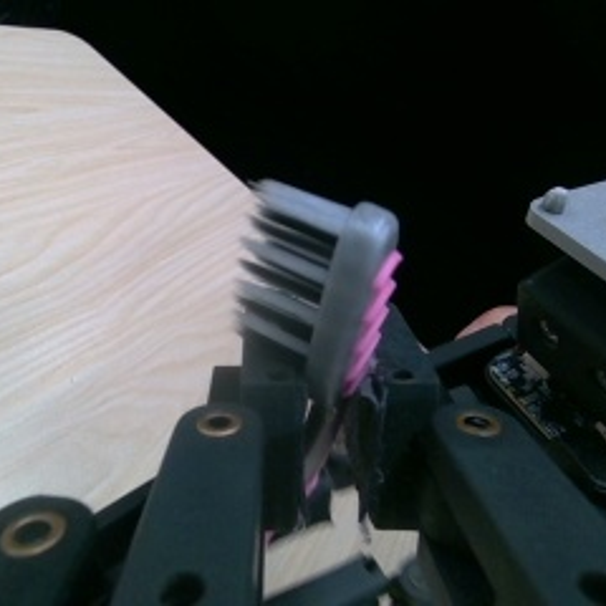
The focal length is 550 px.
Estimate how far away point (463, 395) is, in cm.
16.5
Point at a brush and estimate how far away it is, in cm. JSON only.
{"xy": [314, 289], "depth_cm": 8.7}
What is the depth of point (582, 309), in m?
0.139
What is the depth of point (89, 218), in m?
0.379
